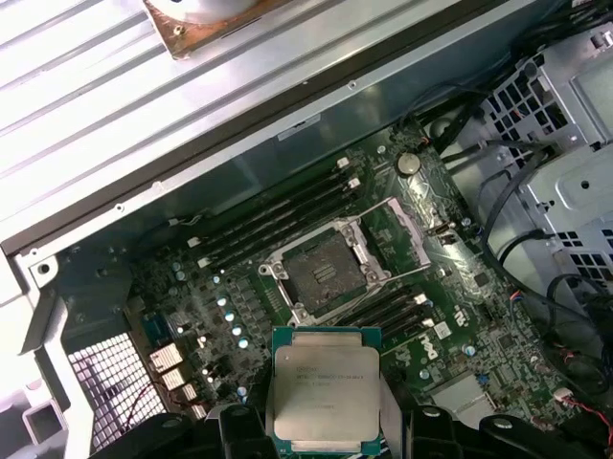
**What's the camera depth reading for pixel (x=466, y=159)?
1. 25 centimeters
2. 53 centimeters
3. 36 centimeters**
3. 36 centimeters

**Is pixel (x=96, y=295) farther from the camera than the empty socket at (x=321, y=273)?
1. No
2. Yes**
1. No

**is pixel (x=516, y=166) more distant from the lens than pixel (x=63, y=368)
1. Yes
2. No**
1. Yes

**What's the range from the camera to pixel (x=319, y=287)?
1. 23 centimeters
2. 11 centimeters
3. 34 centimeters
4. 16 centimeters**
3. 34 centimeters

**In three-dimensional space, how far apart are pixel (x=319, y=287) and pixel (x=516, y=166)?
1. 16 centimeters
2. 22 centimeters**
2. 22 centimeters

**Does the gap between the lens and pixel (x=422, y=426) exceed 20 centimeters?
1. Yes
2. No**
2. No

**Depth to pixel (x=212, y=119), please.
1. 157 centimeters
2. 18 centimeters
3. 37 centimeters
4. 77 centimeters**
3. 37 centimeters

